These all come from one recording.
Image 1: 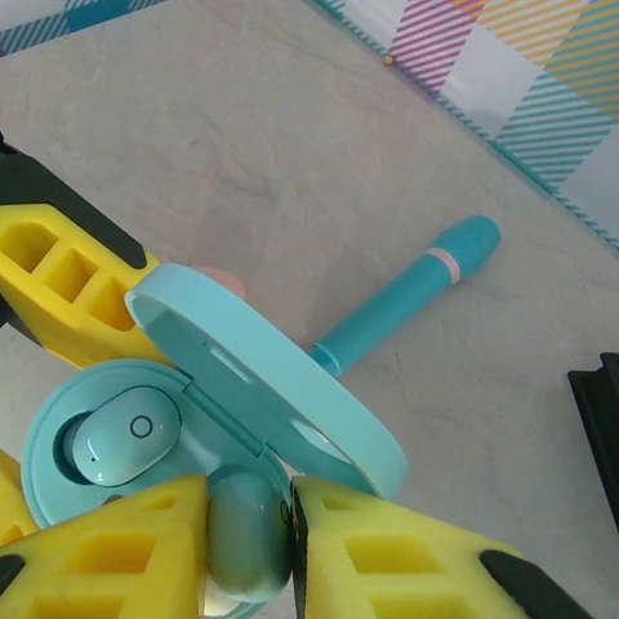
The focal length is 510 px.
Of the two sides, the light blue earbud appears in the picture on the left.
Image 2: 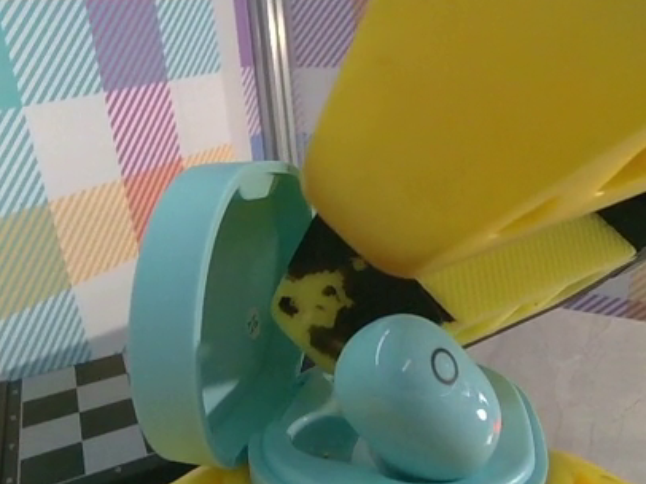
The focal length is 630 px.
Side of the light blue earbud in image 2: right.
